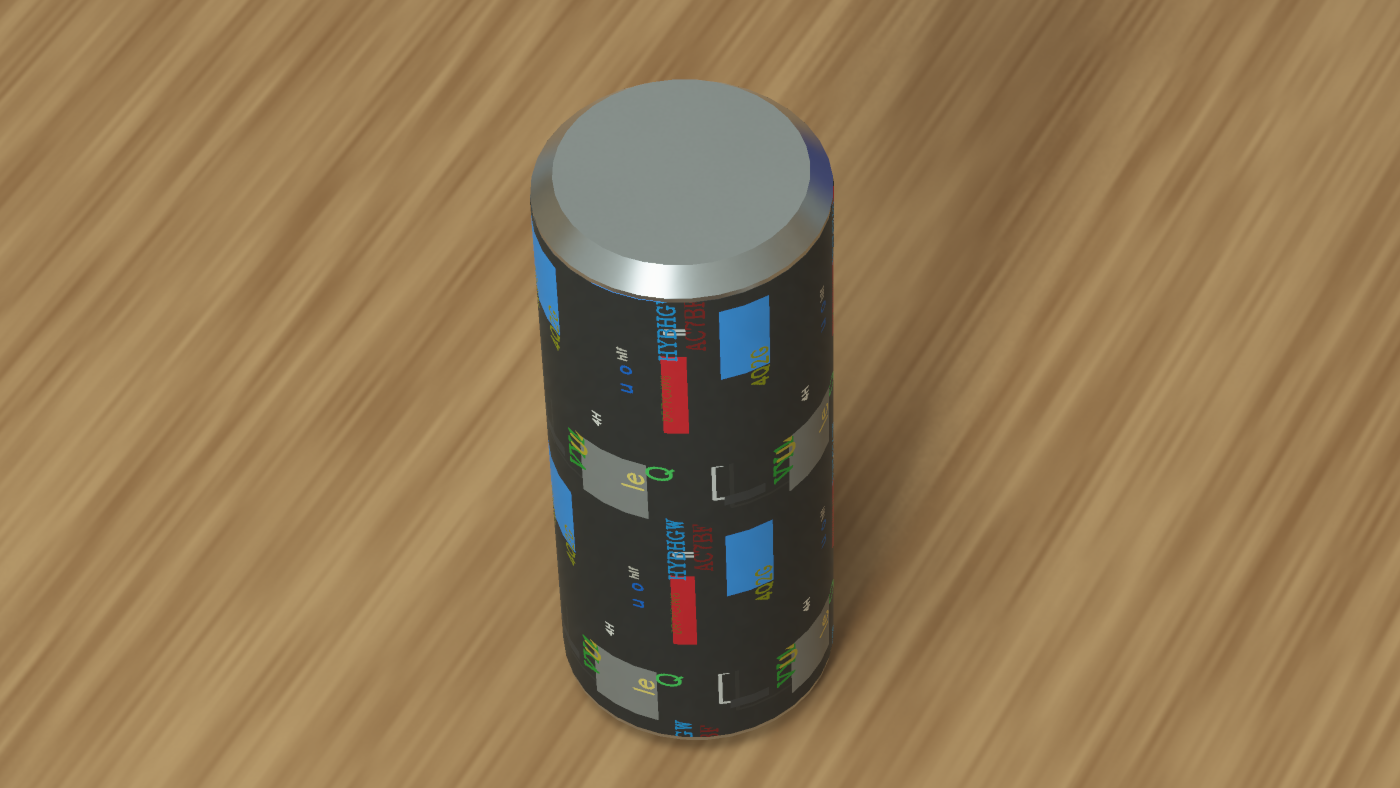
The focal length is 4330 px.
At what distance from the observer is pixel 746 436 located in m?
0.768

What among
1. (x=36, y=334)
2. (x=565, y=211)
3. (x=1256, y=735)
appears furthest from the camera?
(x=36, y=334)

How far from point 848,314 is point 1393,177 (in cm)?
12.4

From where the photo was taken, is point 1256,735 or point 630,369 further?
point 1256,735

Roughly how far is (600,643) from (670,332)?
9.7 centimetres

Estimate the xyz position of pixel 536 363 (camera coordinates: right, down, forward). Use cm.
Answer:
(-3.4, -0.6, 90.2)

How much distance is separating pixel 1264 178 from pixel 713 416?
0.215m

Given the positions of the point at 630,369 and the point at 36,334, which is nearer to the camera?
the point at 630,369

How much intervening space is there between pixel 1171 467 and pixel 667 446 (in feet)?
0.499

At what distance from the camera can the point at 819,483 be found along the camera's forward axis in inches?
31.37

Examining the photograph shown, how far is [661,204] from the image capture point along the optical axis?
29.39 inches

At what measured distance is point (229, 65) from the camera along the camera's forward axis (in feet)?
3.159

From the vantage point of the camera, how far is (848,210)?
3.049ft

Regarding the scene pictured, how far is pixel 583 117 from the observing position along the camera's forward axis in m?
0.761

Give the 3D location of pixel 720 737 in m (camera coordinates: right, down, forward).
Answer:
(0.004, 0.066, 0.832)

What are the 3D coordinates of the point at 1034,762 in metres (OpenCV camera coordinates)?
(0.064, 0.071, 0.832)

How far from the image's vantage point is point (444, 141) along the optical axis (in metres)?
0.946

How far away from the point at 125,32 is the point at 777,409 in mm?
262

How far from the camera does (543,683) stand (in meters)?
0.847

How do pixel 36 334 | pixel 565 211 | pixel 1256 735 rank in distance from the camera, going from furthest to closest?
1. pixel 36 334
2. pixel 1256 735
3. pixel 565 211

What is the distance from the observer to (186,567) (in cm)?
86.9

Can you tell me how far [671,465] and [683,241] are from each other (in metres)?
0.049
